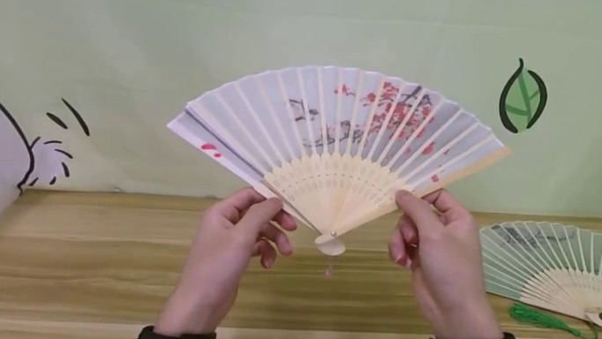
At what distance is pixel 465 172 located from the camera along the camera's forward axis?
41.8 centimetres

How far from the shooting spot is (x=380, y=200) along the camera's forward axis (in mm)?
409

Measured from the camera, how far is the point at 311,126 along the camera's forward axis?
1.442 feet

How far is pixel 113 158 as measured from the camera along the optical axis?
2.319 ft

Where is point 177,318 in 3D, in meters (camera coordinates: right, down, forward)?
(-0.091, 0.123, 0.359)

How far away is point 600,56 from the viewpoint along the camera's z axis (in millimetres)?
532

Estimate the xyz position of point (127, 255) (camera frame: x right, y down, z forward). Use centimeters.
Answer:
(-23.2, 12.7, 64.8)

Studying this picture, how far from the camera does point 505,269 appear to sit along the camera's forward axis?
2.029ft

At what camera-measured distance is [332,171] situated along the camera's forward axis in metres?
0.425

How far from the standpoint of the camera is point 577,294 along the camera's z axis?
0.567m

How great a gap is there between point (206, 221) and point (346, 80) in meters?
0.203

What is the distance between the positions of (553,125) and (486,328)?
39.1 centimetres

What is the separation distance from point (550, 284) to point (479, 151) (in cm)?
30.1

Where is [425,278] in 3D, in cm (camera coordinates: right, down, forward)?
(10.0, 9.7, 36.7)

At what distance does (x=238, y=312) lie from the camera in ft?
1.834
